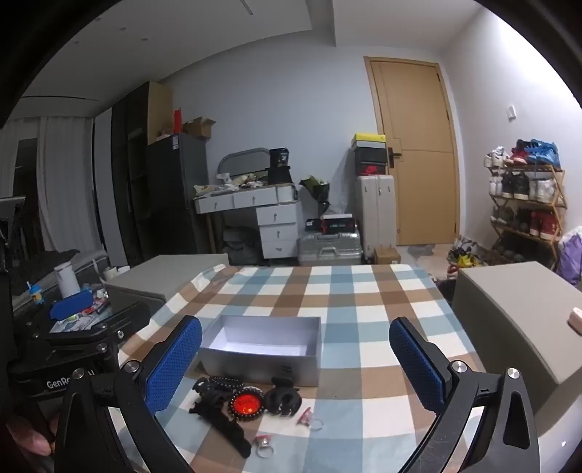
depth to the surface at (435, 361) = 7 centimetres.
depth to the surface at (391, 414) = 21 centimetres.
depth to the surface at (374, 318) = 42 centimetres.
depth to the surface at (173, 200) = 193 centimetres.
